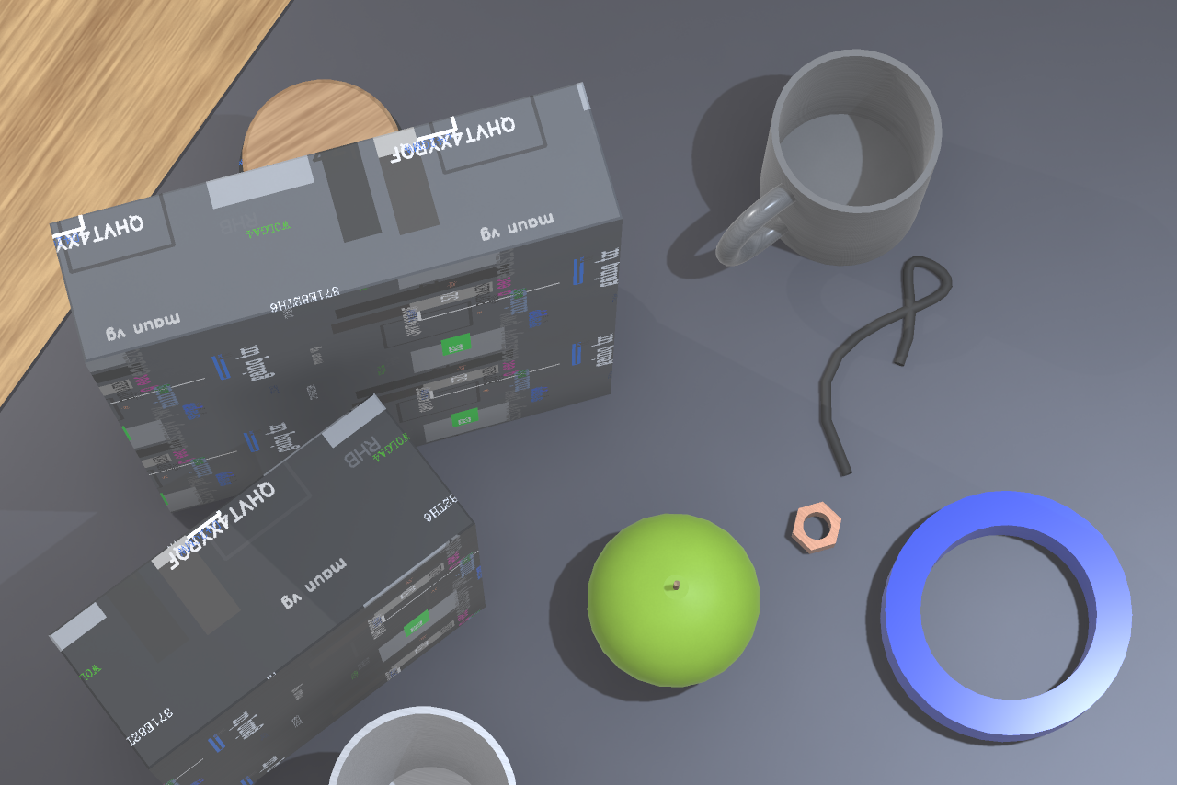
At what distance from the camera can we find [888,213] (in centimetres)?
153.4

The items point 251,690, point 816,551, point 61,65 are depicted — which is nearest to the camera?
point 251,690

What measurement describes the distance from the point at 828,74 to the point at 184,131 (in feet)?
3.319

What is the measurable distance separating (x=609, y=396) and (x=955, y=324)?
0.517 feet

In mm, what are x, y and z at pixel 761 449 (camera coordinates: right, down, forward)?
(76, 25, 1592)

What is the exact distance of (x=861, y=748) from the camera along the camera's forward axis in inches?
61.57

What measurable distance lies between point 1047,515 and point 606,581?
197 mm

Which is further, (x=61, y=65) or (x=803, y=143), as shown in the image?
(x=61, y=65)

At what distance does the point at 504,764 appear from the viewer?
1468 millimetres

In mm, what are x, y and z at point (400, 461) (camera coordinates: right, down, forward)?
(-72, 26, 1380)

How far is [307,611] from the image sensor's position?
1.367m

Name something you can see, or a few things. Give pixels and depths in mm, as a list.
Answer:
- box (353, 292): 1302 mm

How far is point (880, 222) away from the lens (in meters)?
1.545

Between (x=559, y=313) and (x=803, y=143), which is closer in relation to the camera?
(x=559, y=313)

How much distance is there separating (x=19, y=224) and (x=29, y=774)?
97.4 cm

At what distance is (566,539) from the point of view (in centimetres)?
158.2

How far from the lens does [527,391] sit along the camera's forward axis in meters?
1.542

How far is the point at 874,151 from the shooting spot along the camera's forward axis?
1617 millimetres
